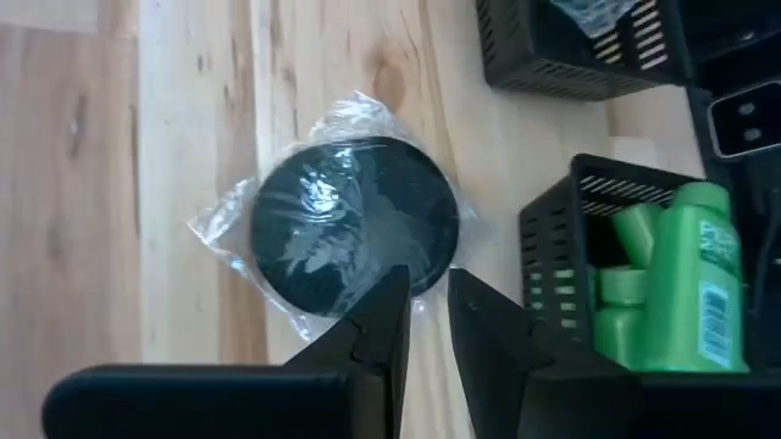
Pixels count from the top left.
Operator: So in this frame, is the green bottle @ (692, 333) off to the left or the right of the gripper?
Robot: Right
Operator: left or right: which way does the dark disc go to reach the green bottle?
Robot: Right
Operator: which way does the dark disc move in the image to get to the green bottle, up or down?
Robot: Down
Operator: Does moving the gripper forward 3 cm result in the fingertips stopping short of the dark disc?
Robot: Yes
